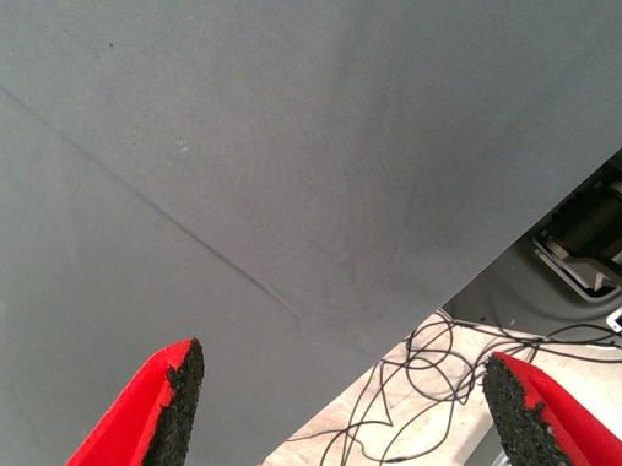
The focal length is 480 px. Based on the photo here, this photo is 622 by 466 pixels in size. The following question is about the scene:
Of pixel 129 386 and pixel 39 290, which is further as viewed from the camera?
pixel 39 290

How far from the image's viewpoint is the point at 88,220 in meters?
0.292

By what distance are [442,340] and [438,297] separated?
3.665 ft

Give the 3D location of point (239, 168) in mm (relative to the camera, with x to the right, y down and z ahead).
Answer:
(-42, -37, 279)

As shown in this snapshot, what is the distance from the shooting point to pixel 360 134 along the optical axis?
271 mm

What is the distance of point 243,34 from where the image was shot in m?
0.255

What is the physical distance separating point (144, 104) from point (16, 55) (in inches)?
2.88

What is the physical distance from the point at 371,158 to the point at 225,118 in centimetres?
8.6

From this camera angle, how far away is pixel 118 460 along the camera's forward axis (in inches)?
2.55

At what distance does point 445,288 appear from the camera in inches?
11.89

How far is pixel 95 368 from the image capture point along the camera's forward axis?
1.085 feet

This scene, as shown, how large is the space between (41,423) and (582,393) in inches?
55.60

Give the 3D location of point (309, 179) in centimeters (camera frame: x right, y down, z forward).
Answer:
(-0.1, -3.1, 28.1)

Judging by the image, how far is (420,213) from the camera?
0.286 m

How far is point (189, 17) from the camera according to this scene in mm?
252

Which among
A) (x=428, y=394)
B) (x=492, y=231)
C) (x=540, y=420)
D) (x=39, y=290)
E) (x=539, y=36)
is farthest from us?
(x=428, y=394)

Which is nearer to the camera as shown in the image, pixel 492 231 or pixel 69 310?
pixel 492 231

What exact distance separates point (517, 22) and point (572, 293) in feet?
2.665

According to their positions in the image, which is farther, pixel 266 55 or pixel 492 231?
pixel 492 231

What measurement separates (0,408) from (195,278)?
0.646ft

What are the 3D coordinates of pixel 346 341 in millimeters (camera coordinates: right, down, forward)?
(24, 73, 318)

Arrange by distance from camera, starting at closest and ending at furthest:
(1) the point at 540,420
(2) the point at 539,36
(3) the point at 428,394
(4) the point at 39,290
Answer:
(1) the point at 540,420
(2) the point at 539,36
(4) the point at 39,290
(3) the point at 428,394

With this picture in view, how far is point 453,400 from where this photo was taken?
1.435 m
